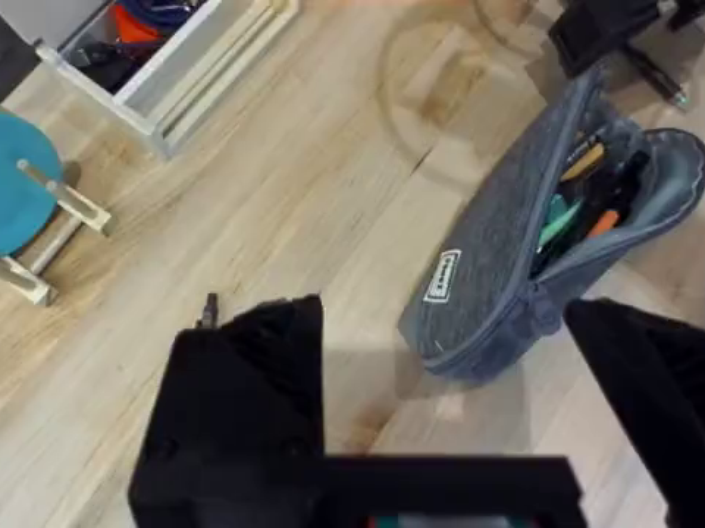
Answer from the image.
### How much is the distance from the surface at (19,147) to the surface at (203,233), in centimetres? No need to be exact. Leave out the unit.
13

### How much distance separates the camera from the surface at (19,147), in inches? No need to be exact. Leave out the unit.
14

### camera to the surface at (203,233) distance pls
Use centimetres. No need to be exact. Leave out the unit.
41

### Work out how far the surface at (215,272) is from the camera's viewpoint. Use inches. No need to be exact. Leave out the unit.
16

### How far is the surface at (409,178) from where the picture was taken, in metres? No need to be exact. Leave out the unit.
0.42

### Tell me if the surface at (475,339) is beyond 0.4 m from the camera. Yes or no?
No.

